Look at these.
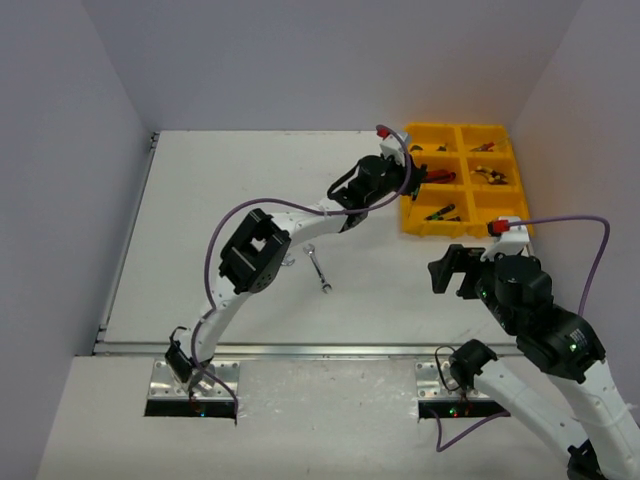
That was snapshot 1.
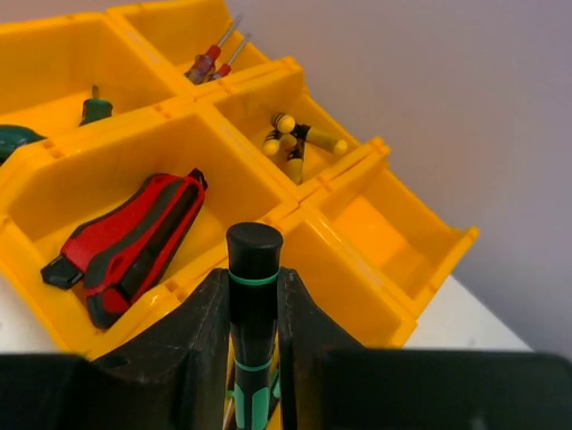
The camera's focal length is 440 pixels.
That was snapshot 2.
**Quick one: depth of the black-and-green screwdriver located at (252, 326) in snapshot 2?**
~132 millimeters

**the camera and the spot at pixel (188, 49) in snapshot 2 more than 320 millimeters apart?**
Yes

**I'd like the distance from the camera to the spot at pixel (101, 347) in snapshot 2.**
~236 millimeters

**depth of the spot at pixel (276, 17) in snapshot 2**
~496 millimeters

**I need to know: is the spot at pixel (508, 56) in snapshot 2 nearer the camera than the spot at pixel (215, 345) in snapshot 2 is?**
No

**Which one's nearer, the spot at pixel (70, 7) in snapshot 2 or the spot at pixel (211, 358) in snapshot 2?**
The spot at pixel (211, 358) in snapshot 2

